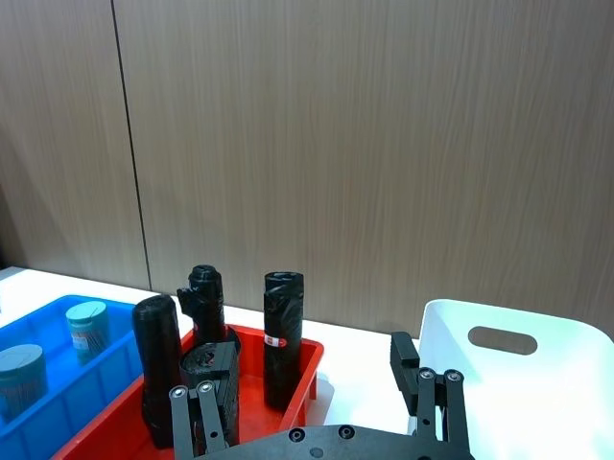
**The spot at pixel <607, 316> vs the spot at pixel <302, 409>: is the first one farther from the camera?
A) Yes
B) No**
A

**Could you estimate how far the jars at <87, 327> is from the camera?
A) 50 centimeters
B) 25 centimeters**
A

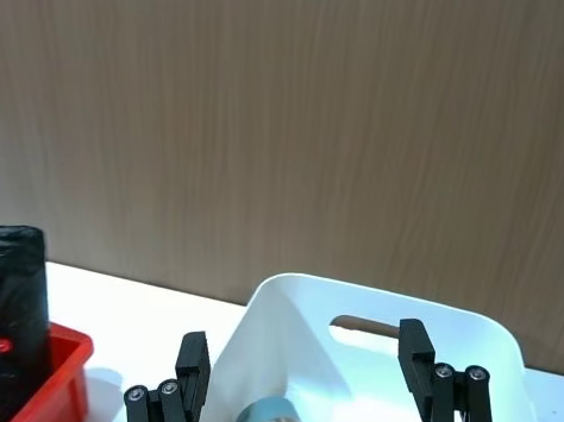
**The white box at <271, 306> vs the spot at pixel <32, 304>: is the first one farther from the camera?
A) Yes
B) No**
A

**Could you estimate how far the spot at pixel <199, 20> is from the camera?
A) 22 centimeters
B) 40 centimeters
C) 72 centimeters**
B

